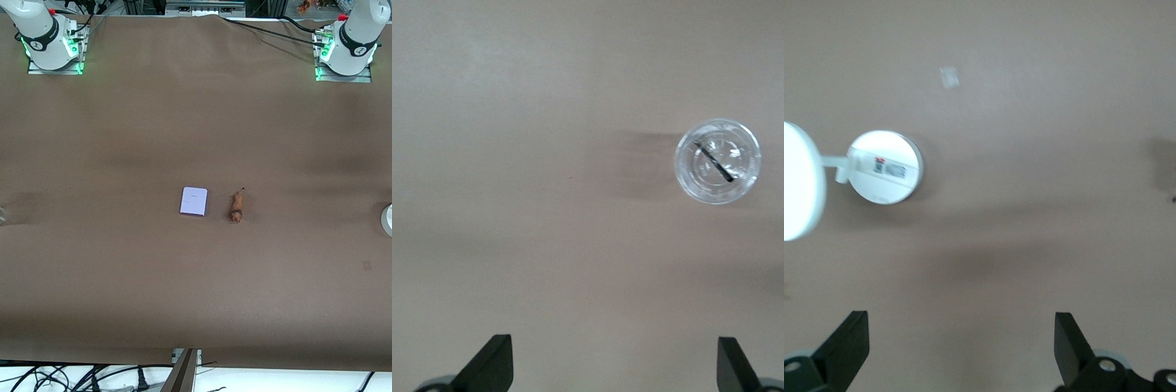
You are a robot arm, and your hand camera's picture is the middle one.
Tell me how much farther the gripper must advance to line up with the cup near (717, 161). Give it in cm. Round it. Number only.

26

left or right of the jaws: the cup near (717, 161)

right

